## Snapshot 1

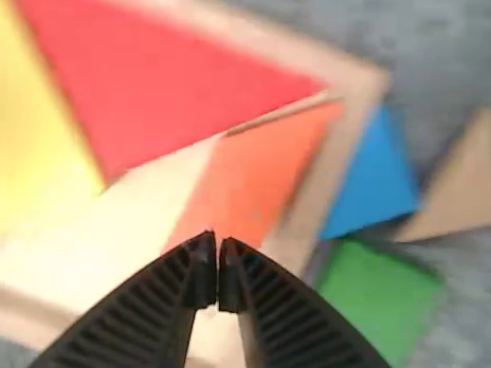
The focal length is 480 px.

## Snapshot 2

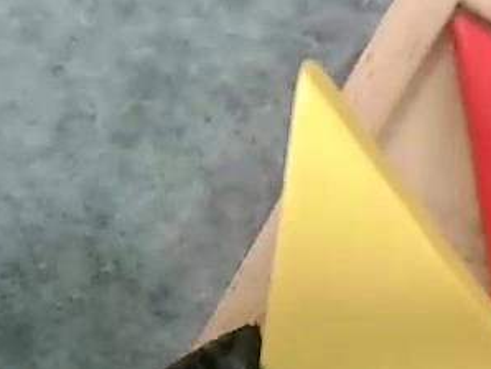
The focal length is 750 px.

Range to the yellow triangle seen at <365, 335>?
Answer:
roughly 10.8 cm
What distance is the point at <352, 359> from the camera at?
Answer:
roughly 10.9 cm
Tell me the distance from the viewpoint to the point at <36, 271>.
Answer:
roughly 16.1 cm
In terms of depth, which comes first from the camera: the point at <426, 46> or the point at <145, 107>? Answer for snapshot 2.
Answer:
the point at <426, 46>
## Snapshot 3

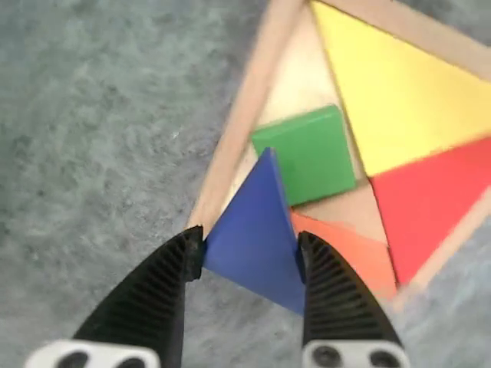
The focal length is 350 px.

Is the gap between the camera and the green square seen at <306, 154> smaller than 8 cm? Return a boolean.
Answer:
false
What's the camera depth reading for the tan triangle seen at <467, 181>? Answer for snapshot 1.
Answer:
roughly 14.1 cm
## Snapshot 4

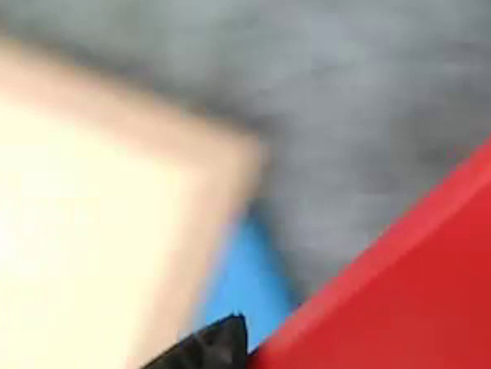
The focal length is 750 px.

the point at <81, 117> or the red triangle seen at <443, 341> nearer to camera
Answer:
the red triangle seen at <443, 341>
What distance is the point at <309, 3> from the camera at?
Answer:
roughly 15.5 cm
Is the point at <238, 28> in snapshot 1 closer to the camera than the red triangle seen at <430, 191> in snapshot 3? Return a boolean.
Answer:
true
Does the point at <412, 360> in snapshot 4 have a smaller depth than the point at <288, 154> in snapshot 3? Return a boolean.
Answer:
true
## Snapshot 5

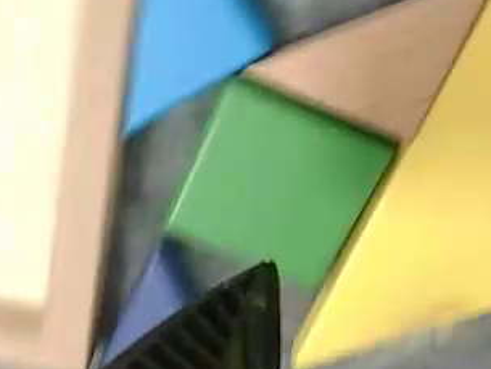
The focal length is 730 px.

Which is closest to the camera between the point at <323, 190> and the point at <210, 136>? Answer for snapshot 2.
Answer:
the point at <323, 190>
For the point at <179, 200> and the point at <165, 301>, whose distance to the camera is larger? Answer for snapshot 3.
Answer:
the point at <179, 200>
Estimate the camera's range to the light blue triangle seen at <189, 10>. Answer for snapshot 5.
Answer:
roughly 13.1 cm
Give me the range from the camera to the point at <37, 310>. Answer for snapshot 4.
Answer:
roughly 17.8 cm
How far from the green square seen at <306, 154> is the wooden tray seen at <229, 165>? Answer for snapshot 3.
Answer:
roughly 3.2 cm
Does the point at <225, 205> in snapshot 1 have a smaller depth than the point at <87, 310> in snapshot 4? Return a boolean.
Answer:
true
